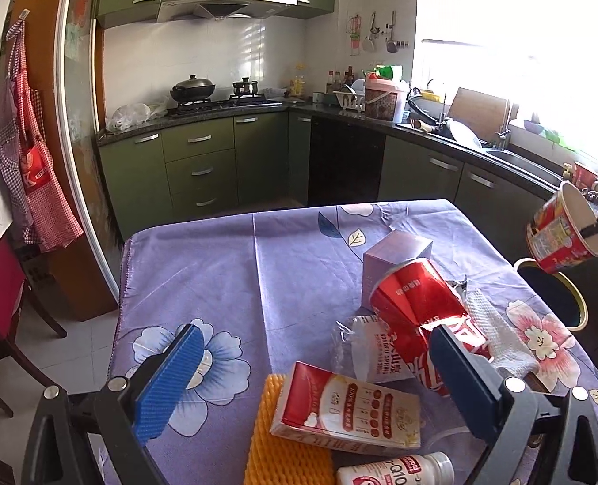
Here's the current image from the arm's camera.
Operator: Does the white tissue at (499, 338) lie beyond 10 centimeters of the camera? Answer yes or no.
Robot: Yes
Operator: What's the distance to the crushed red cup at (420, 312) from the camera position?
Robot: Around 18.3 centimeters
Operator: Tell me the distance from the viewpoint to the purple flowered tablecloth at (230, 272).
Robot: Around 37.7 centimeters
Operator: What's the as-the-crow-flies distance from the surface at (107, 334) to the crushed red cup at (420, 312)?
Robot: Around 143.9 centimeters
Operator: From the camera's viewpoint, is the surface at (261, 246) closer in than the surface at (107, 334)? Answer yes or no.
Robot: Yes
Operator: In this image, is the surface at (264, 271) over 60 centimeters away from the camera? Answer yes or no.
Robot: No
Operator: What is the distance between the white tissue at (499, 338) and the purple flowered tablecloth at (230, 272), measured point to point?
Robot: Around 35.5 centimeters
